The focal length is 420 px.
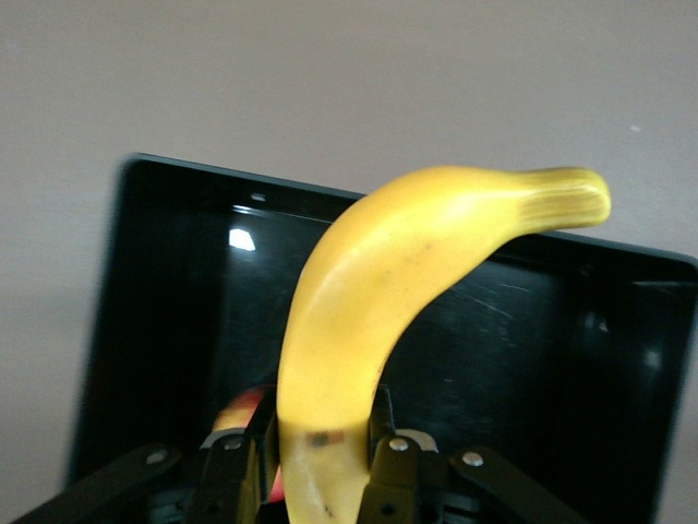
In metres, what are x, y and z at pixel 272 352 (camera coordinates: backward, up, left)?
(-0.330, -0.067, 0.063)

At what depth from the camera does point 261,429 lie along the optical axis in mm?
130

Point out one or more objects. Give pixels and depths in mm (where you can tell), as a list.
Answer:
- box floor [154,329]: 283 mm
- apple [245,408]
- banana [392,284]: 124 mm

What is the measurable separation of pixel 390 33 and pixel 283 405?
11.57 inches

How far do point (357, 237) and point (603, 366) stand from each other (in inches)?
9.77

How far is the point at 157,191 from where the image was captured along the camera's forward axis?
0.853 ft

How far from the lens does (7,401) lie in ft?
1.14

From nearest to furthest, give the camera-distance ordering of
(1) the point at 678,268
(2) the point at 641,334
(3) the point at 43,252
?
(1) the point at 678,268 < (2) the point at 641,334 < (3) the point at 43,252

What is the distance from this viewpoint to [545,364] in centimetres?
31.6

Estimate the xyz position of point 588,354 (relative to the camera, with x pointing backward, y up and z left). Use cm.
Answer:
(-30.5, -6.4, -17.1)

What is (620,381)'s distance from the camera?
10.58 inches

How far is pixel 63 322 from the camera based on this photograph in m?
0.34

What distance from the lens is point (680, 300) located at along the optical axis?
0.769 ft

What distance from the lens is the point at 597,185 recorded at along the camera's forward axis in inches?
4.90

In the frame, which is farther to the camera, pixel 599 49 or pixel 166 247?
pixel 599 49

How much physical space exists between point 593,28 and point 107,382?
1.347ft

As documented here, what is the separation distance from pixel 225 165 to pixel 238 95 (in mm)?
55
